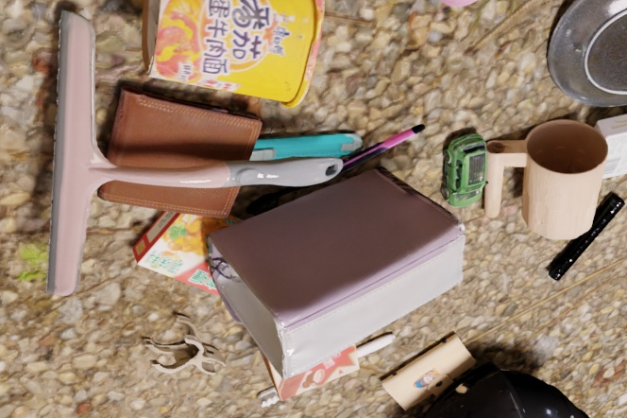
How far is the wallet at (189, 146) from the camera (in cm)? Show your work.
Opposite edges: (111, 127), (249, 157)
True size ≈ 12.1 cm
Size in pixels = √((249 - 111)² + (157 - 127)²) = 141 px
Focal length ≈ 870 px
Depth = focal length · true size / size in pixels = 870 · 12.1 / 141 = 74.7 cm
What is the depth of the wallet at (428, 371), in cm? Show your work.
Opposite edges: (392, 398), (466, 346)
True size ≈ 11.7 cm
Size in pixels = √((466 - 392)² + (398 - 346)²) = 90 px
Depth = focal length · true size / size in pixels = 870 · 11.7 / 90 = 113.1 cm
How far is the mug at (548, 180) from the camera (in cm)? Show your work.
Opposite edges: (486, 177), (604, 177)
True size ≈ 12.5 cm
Size in pixels = 604 - 486 = 118 px
Depth = focal length · true size / size in pixels = 870 · 12.5 / 118 = 92.2 cm
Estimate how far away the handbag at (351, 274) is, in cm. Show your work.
Opposite edges: (232, 315), (446, 208)
True size ≈ 22.0 cm
Size in pixels = √((446 - 232)² + (315 - 208)²) = 239 px
Depth = focal length · true size / size in pixels = 870 · 22.0 / 239 = 80.1 cm
